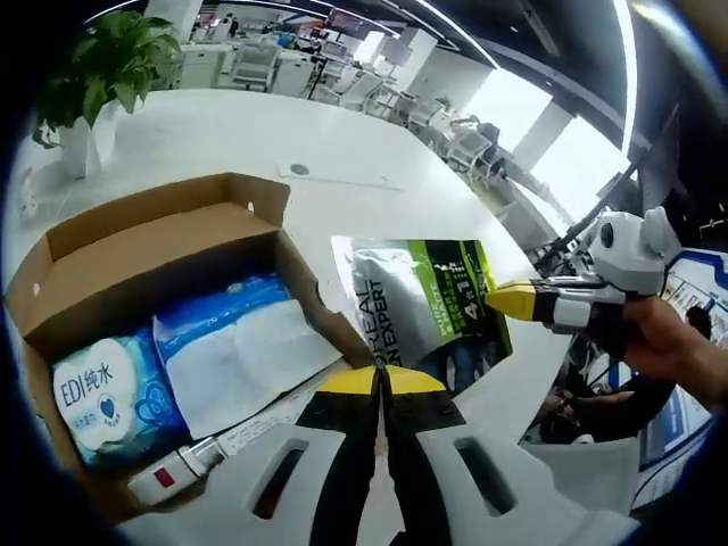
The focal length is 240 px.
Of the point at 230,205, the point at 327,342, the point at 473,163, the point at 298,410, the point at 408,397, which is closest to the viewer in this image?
the point at 408,397

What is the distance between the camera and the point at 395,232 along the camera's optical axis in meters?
0.427

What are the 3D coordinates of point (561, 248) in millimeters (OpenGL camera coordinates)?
(786, 67, -790)

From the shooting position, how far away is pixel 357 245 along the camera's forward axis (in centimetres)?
14.4

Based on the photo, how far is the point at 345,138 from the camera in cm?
62.8

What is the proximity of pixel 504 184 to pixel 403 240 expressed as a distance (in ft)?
15.801

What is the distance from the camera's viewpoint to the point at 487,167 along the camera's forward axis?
10.773ft

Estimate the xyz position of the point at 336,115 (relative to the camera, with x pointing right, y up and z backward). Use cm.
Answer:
(-14.0, 54.6, -75.7)

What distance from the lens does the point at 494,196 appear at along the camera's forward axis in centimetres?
406.8

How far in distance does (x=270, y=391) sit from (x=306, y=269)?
9.5cm

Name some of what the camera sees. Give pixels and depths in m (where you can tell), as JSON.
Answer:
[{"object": "small tube", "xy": [188, 466]}, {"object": "open cardboard shoe box", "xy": [148, 238]}, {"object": "blue-white pack", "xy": [245, 352], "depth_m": 0.139}, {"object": "EDI wipes pack", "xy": [98, 393]}]

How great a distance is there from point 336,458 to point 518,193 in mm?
2406

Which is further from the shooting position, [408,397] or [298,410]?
[298,410]

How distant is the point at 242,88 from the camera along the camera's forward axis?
1962 millimetres

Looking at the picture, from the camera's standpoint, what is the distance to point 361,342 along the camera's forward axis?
165 millimetres

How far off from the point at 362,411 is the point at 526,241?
2.944 metres

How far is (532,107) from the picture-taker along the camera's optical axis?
11.442 ft

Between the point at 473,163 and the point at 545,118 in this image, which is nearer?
the point at 473,163
